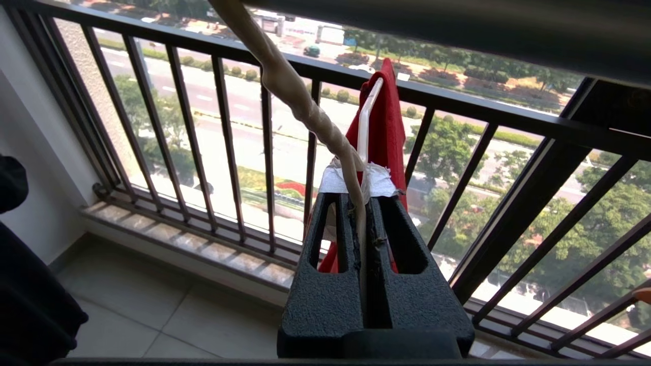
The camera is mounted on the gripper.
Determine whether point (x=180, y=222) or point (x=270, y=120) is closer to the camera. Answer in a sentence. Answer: That's point (x=270, y=120).
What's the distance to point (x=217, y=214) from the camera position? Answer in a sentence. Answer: The depth is 4.3 feet.
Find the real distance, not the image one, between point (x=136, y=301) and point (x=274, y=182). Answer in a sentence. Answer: My estimate is 3.0 feet.
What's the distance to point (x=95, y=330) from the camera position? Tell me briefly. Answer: Maybe 4.3 feet.
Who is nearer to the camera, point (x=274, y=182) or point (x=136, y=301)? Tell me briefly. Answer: Point (x=274, y=182), it seems.
